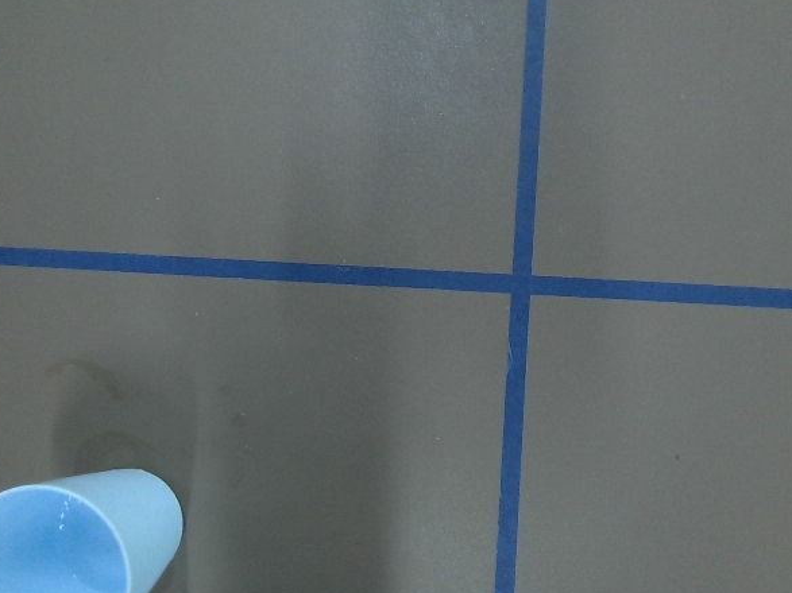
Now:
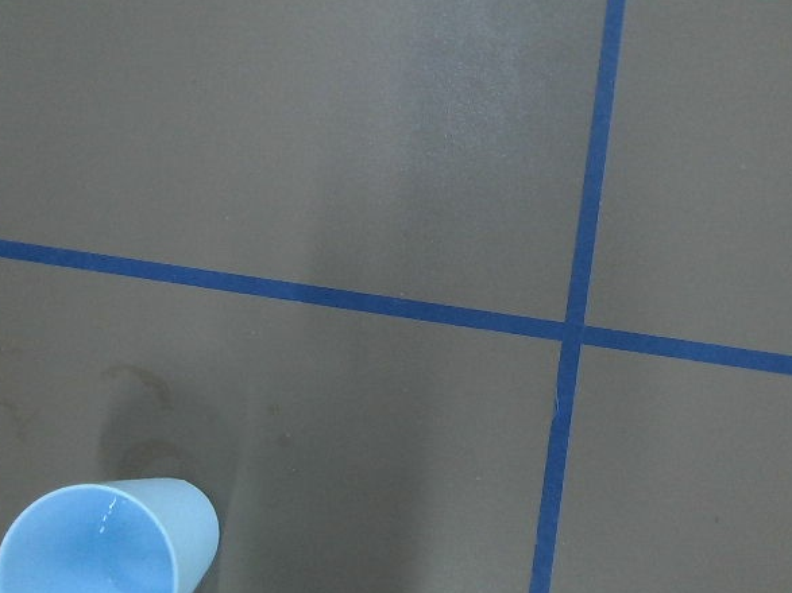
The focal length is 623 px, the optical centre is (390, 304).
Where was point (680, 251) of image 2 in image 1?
[624, 190]
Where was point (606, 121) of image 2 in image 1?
[539, 63]
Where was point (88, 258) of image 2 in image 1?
[18, 252]
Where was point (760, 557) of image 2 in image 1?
[722, 489]
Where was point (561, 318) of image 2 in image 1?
[509, 270]
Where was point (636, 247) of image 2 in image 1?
[578, 190]
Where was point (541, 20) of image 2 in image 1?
out of view
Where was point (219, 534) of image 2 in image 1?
[182, 520]
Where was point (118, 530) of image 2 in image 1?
[77, 526]
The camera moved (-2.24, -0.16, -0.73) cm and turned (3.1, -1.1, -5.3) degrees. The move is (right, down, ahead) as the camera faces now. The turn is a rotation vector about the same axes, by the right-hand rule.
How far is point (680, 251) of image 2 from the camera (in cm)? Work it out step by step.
Same point in image 1: (624, 190)
Lens distortion: small
Without the rotation = (624, 190) rotated by (-3.1, 1.1, 5.3) degrees = (644, 246)
Parallax in x = 644 - 680 = -36 px
Pixels from centre = 644 - 390 = 254 px
Depth = (focal length · move right - pixels from centre · move ahead) / parallax = (623 · (-2.24) - 254 · (-0.73)) / (-36) = (-1395.52 - (-185.42)) / (-36) = -1210.1 / (-36) = 33.6 cm
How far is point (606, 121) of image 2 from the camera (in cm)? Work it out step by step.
Same point in image 1: (539, 63)
Lens distortion: small
Without the rotation = (539, 63) rotated by (-3.1, 1.1, 5.3) degrees = (569, 115)
Parallax in x = 569 - 606 = -37 px
Pixels from centre = 569 - 390 = 179 px
Depth = (focal length · move right - pixels from centre · move ahead) / parallax = (623 · (-2.24) - 179 · (-0.73)) / (-37) = (-1395.52 - (-130.67)) / (-37) = -1264.85 / (-37) = 34.2 cm
